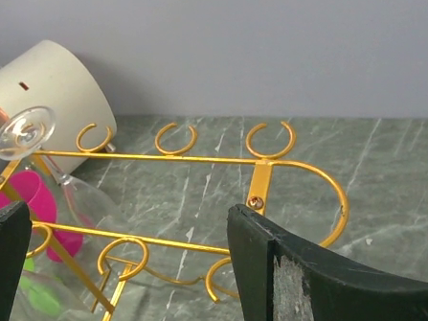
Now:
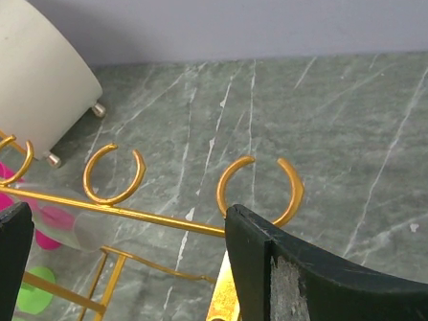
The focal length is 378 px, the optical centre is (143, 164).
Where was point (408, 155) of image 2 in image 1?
[362, 190]
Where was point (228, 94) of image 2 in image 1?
[221, 141]
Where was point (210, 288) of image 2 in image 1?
[207, 291]
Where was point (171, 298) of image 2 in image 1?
[174, 299]
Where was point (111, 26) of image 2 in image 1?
[128, 81]
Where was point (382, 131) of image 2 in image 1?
[342, 172]
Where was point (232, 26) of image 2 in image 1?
[227, 89]
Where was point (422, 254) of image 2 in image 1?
[376, 260]
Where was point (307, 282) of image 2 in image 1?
on the gripper
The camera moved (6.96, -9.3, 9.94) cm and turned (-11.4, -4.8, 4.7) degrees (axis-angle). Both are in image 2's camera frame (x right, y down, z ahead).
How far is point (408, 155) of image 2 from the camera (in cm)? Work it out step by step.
Same point in image 1: (362, 190)
Lens distortion: small
With the camera's turn undone = (362, 190) rotated by (11.4, 4.8, -4.7) degrees = (408, 93)
Parallax in y = 93 - 155 = -62 px
Pixels from centre = 93 - 164 = -71 px
Depth = (focal length * move down - pixels from centre * move ahead) / parallax = (378 * (-9.3) - (-71) * 9.94) / (-62) = (-3515.4 - (-705.74)) / (-62) = -2809.66 / (-62) = 45.3 cm
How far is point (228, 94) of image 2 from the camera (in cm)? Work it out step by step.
Same point in image 1: (221, 141)
Lens distortion: small
With the camera's turn undone = (221, 141) rotated by (11.4, 4.8, -4.7) degrees = (253, 54)
Parallax in y = 54 - 94 = -40 px
Pixels from centre = 54 - 164 = -110 px
Depth = (focal length * move down - pixels from centre * move ahead) / parallax = (378 * (-9.3) - (-110) * 9.94) / (-40) = (-3515.4 - (-1093.4)) / (-40) = -2422 / (-40) = 60.5 cm
